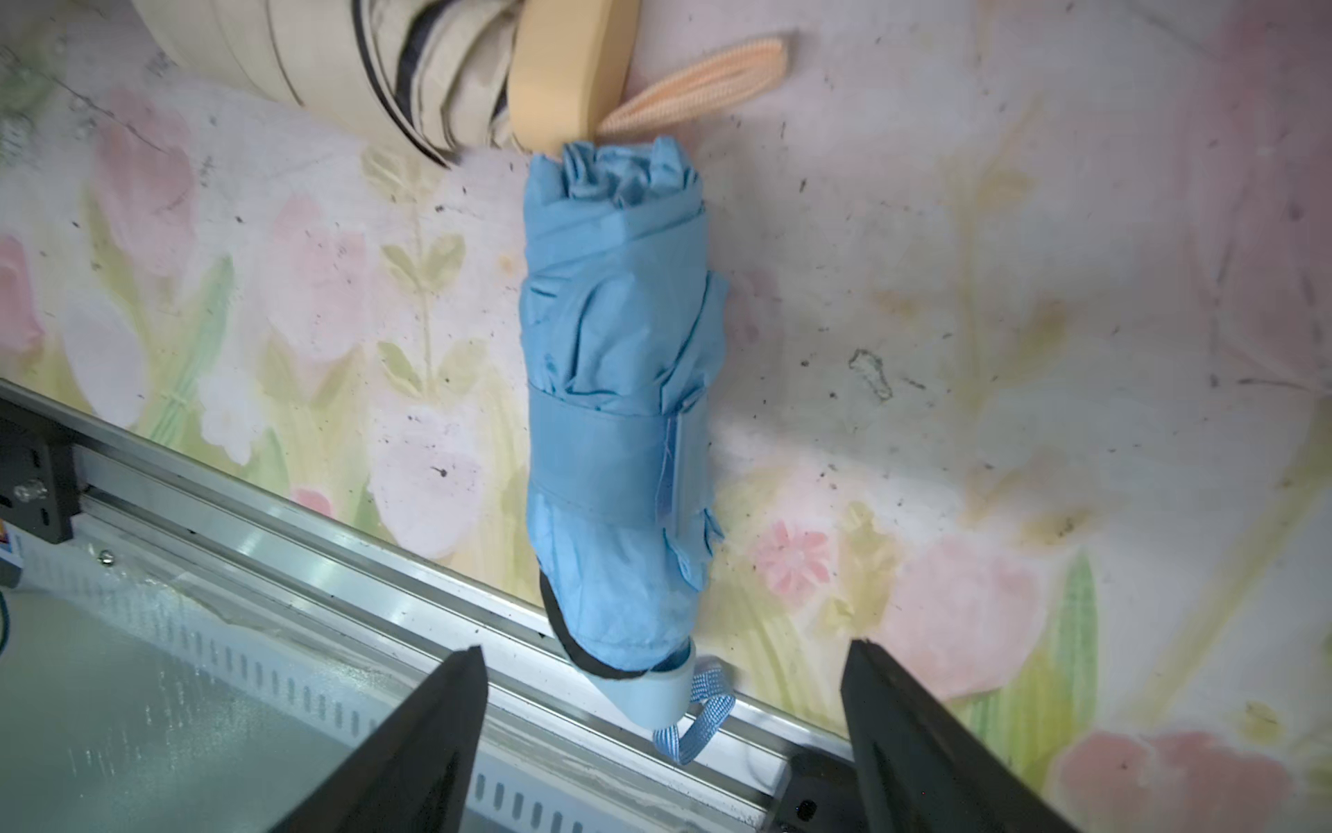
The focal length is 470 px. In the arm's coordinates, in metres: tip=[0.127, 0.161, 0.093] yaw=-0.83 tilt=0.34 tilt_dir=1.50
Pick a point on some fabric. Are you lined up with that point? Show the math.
Fabric: at (621, 299)
Where the gripper would land: (696, 564)
Error right in the image ≈ -0.016 m
Error up in the image ≈ 0.069 m
Image right, in the arm's axes = (cos(yaw), sin(yaw)) = (cos(-0.83), sin(-0.83)) = (0.675, -0.738)
Image up, in the arm's axes = (-sin(yaw), cos(yaw)) = (0.738, 0.675)
Move = error right * image right + error up * image up = -0.016 * (0.675, -0.738) + 0.069 * (0.738, 0.675) = (0.040, 0.058) m
Target = tip + move = (0.127, 0.161) + (0.040, 0.058) = (0.167, 0.219) m
Distance to move = sqrt(0.040^2 + 0.058^2) = 0.070 m
Lined up (within 0.02 m)? 0.070 >= 0.02, so no
